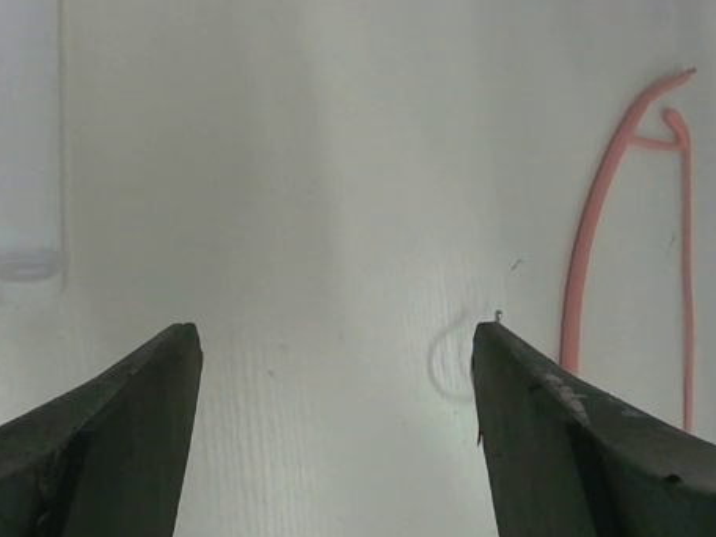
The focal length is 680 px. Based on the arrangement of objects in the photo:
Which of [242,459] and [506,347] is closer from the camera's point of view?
[506,347]

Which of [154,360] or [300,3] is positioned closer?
[154,360]

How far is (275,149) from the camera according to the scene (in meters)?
0.349

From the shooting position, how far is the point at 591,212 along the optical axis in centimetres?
43.9

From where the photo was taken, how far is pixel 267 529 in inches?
13.41

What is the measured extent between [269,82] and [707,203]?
1.094ft

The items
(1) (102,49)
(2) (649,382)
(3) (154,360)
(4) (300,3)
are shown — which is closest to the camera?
(3) (154,360)

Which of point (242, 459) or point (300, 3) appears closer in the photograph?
point (242, 459)

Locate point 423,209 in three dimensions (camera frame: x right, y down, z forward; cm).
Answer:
(3.7, -3.4, 38.7)

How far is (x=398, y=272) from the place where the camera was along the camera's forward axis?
0.379 meters

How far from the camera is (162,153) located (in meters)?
0.325

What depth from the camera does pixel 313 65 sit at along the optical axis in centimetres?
36.1

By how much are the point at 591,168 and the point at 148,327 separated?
29.5 centimetres

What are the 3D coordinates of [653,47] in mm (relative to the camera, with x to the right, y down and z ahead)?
(207, -155, 474)

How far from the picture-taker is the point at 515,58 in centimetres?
42.0

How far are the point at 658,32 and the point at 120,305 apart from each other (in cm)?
40.6

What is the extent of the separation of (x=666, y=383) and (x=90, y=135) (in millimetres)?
394

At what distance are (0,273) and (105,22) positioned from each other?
12.9 centimetres

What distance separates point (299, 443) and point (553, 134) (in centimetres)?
24.7

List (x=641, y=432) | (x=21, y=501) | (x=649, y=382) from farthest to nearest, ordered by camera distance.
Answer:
(x=649, y=382) > (x=641, y=432) > (x=21, y=501)

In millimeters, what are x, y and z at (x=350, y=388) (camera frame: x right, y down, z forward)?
(-4, 64, 363)

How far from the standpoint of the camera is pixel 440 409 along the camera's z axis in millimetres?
387

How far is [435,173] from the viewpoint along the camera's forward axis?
1.284 ft
